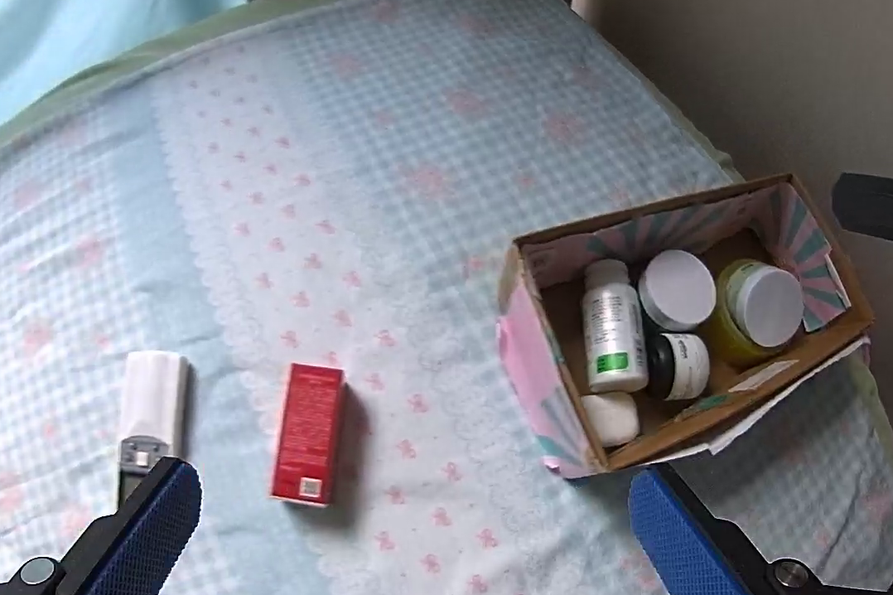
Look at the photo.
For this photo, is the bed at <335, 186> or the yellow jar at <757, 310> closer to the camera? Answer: The yellow jar
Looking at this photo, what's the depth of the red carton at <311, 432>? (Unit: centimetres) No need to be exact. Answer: Roughly 36 centimetres
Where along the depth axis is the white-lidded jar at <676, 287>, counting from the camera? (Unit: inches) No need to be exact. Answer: Roughly 15 inches
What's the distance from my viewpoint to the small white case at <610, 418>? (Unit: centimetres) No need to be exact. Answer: Roughly 38 centimetres
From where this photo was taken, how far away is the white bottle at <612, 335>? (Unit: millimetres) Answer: Roughly 380 millimetres
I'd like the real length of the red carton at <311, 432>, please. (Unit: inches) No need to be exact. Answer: Roughly 4 inches
